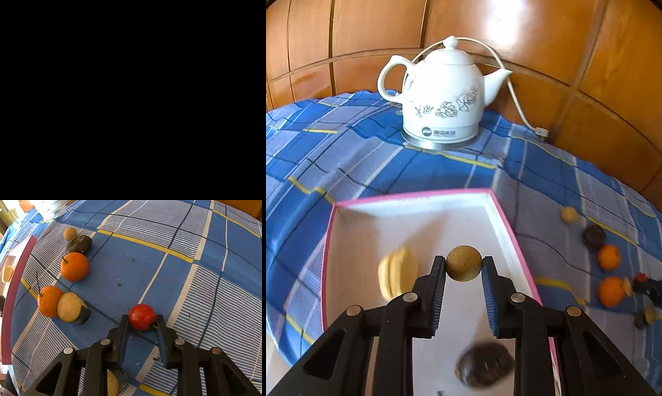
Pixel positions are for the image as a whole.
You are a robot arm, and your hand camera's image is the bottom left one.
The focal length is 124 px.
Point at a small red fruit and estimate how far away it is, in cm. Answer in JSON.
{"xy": [142, 317], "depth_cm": 10.6}
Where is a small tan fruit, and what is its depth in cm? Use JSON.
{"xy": [70, 233], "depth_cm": 18.1}
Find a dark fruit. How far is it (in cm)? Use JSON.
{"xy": [79, 244], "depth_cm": 15.3}
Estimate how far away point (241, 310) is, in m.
0.111
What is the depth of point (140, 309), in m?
0.110
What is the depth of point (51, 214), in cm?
27.1
